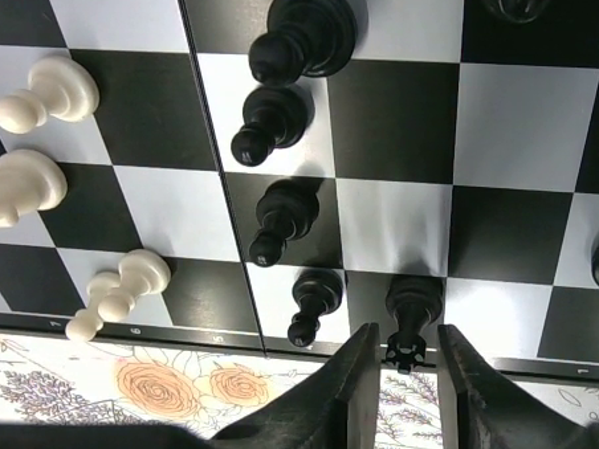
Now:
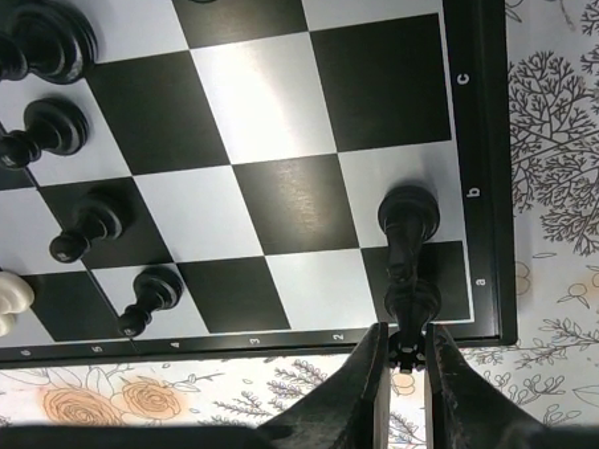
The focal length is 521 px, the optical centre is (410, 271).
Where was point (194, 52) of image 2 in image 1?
[464, 66]
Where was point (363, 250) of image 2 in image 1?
[555, 288]
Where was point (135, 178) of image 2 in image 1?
[338, 180]
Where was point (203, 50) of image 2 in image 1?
[474, 66]
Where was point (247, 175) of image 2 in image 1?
[464, 198]
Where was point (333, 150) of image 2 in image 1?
[570, 189]
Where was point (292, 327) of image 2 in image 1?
hidden
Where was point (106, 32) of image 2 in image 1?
[372, 28]
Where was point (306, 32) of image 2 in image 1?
[598, 69]
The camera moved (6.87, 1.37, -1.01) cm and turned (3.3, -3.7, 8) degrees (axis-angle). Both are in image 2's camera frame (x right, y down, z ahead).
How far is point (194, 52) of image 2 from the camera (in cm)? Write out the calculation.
Same point in image 1: (464, 66)
Lens distortion: small
Without the rotation = (464, 66) rotated by (-3.3, 3.7, -8) degrees = (470, 91)
Shift in x = 470 - 194 = 276 px
Pixels from centre = 470 - 410 = 60 px
Depth = (focal length * move right - pixels from centre * move ahead) / shift = (521 * 6.87 - 60 * (-1.01)) / 276 = (3579.27 - (-60.6)) / 276 = 3639.87 / 276 = 13.2 cm
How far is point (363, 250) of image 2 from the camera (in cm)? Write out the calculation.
Same point in image 1: (555, 288)
Lens distortion: small
Without the rotation = (555, 288) rotated by (-3.3, 3.7, -8) degrees = (595, 295)
Shift in x = 595 - 363 = 232 px
Pixels from centre = 595 - 410 = 185 px
Depth = (focal length * move right - pixels from centre * move ahead) / shift = (521 * 6.87 - 185 * (-1.01)) / 232 = (3579.27 - (-186.85)) / 232 = 3766.12 / 232 = 16.2 cm
